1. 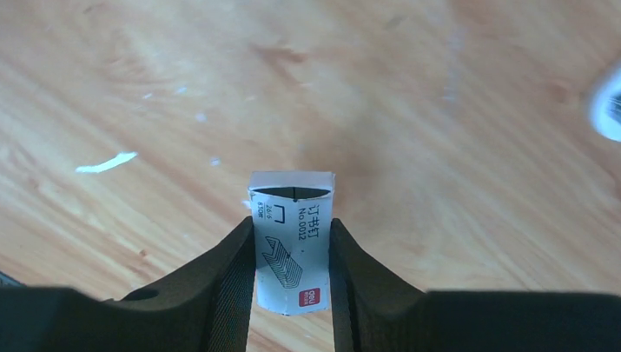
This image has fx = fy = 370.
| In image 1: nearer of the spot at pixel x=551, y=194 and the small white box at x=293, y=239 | The small white box at x=293, y=239. |
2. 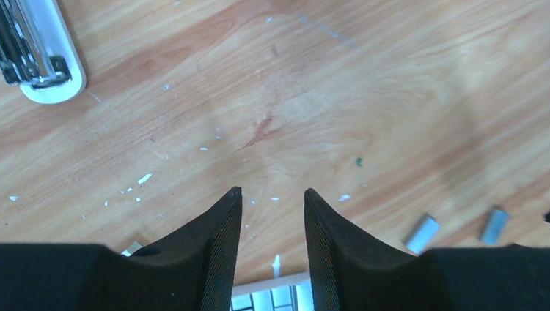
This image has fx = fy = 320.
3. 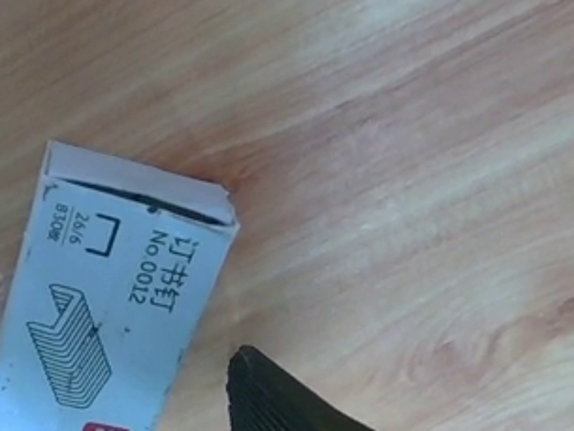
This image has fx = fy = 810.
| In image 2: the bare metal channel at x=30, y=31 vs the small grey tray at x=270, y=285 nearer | The bare metal channel. |
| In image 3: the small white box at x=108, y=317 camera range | 12.6 cm. |
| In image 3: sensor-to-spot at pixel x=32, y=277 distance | 12.2 cm. |
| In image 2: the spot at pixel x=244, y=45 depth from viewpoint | 17.8 cm. |
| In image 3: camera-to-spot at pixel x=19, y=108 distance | 12.6 cm. |
